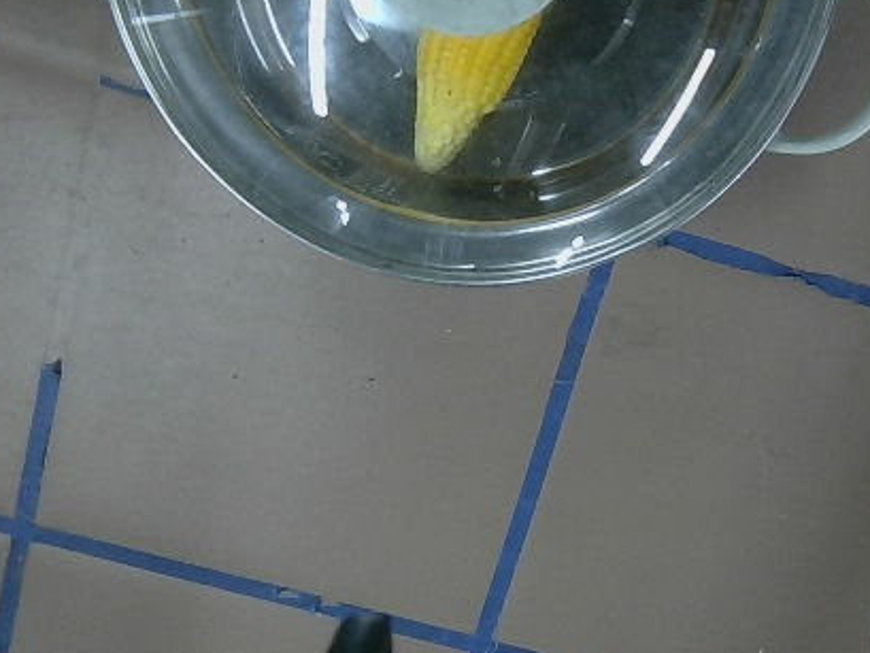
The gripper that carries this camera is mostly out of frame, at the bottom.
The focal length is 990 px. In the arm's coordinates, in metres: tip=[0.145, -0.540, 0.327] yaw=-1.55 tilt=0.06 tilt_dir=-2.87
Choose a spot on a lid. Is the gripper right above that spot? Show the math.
Lid: at (479, 28)
Spot straight below the gripper: (572, 295)
Error right in the image: about -0.031 m
Error up in the image: about 0.113 m
Image right, in the arm's axes = (cos(yaw), sin(yaw)) = (cos(-1.55), sin(-1.55)) = (0.021, -1.000)
Image up, in the arm's axes = (-sin(yaw), cos(yaw)) = (1.000, 0.021)
Move = error right * image right + error up * image up = -0.031 * (0.021, -1.000) + 0.113 * (1.000, 0.021) = (0.112, 0.033) m
New position = tip + move = (0.145, -0.540) + (0.112, 0.033) = (0.257, -0.507) m
Distance to move = sqrt(0.112^2 + 0.033^2) = 0.117 m
Lined up (within 0.02 m)? 0.117 >= 0.02, so no
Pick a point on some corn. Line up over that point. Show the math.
Corn: at (464, 75)
Spot straight below the gripper: (572, 295)
Error right in the image: about -0.041 m
Error up in the image: about 0.103 m
Image right, in the arm's axes = (cos(yaw), sin(yaw)) = (cos(-1.55), sin(-1.55)) = (0.021, -1.000)
Image up, in the arm's axes = (-sin(yaw), cos(yaw)) = (1.000, 0.021)
Move = error right * image right + error up * image up = -0.041 * (0.021, -1.000) + 0.103 * (1.000, 0.021) = (0.102, 0.043) m
New position = tip + move = (0.145, -0.540) + (0.102, 0.043) = (0.247, -0.497) m
Distance to move = sqrt(0.102^2 + 0.043^2) = 0.111 m
Lined up before the move (within 0.02 m)? 0.111 >= 0.02, so no
